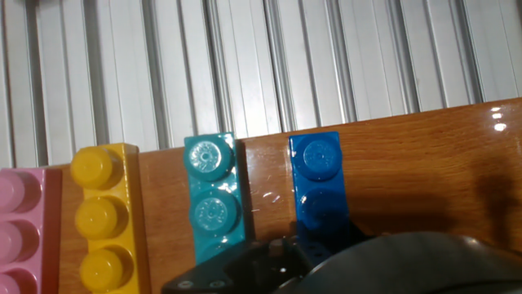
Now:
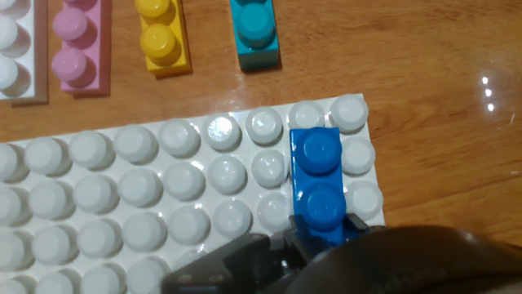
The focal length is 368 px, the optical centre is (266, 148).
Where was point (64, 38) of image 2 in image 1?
out of view
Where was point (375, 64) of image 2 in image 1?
out of view
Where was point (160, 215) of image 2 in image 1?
out of view
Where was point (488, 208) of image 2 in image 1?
out of view
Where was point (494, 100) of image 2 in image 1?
out of view
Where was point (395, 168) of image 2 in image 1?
out of view
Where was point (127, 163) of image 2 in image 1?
out of view
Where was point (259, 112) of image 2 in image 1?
out of view
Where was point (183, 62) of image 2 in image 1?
out of view
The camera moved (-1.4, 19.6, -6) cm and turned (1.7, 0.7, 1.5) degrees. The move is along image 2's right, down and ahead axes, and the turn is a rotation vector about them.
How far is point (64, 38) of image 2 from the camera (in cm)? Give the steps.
Same point in image 1: out of view, so can't triangulate
Depth ≈ 28.0 cm
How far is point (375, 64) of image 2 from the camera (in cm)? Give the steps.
Same point in image 1: out of view, so can't triangulate
Depth ≈ 30.7 cm
